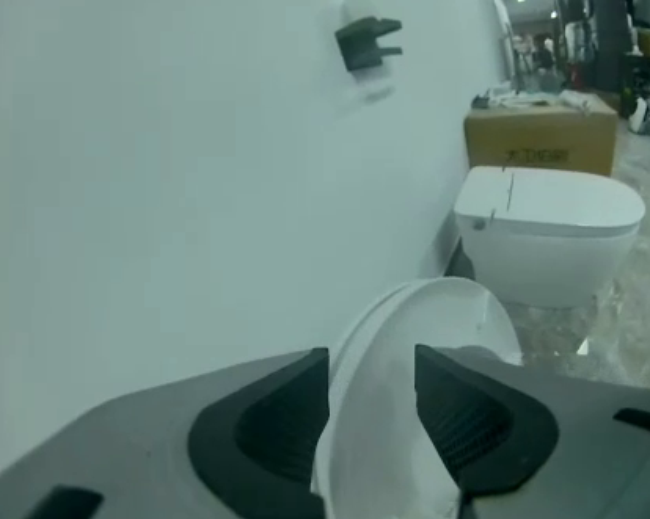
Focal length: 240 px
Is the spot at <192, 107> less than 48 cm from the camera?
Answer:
Yes.
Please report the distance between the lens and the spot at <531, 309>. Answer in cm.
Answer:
It's 78.9 cm away.
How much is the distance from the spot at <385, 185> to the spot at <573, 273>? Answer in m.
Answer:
It comes to 0.758 m.
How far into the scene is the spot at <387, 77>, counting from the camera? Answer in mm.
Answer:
The camera is 563 mm from the spot at <387, 77>.
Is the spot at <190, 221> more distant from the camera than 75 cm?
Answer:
No.
